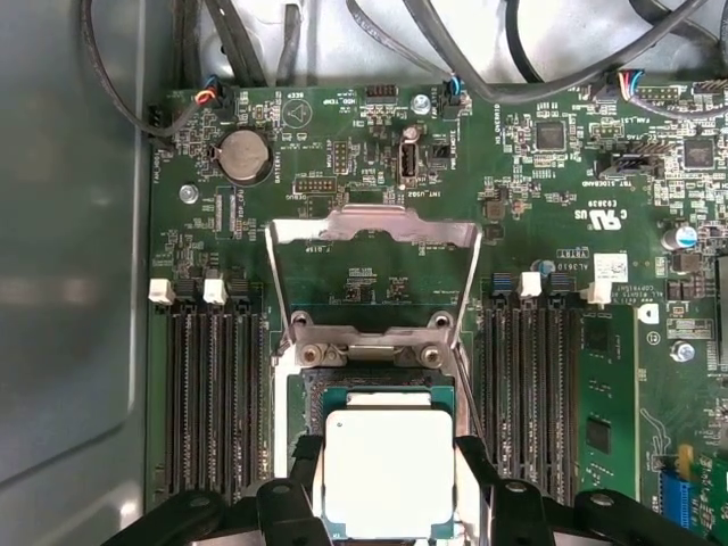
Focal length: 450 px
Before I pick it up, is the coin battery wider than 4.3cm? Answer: no
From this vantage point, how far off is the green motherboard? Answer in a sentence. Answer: The camera is 18.3cm from the green motherboard.
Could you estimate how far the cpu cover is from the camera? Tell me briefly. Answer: About 18.2cm from the camera.
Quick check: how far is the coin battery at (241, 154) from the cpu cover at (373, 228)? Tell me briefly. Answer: ~6.0cm
